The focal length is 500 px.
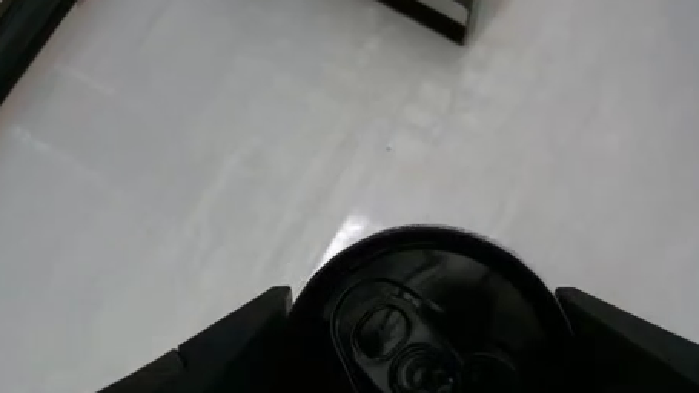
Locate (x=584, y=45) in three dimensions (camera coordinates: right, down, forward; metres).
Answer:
(0.129, -0.083, 0.271)

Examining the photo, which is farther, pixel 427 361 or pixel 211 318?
pixel 211 318

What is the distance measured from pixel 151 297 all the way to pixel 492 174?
19.0 centimetres

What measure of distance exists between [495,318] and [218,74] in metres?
0.239

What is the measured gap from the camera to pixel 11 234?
0.913 feet

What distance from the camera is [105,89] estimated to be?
0.292 metres

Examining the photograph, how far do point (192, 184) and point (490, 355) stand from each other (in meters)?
0.218

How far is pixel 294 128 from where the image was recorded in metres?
0.277

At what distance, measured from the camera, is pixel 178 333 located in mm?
258

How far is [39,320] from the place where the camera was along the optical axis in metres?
0.266

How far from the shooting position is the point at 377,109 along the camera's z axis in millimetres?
275

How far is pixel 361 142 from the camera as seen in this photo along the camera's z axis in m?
0.271

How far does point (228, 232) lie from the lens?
0.267 m

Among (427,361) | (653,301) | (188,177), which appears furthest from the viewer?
(188,177)

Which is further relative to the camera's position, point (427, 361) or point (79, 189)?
point (79, 189)

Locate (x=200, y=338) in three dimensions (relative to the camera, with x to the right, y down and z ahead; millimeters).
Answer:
(-24, 23, 80)

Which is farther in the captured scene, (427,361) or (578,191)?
(578,191)

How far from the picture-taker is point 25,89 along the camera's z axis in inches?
11.69

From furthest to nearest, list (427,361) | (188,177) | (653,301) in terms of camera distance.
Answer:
(188,177) → (653,301) → (427,361)

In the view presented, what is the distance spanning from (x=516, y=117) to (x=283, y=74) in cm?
13.1

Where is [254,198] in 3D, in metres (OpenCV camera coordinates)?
(-0.050, 0.002, 0.270)

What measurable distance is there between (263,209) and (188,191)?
0.141 ft

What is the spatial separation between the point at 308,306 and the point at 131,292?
0.202 m
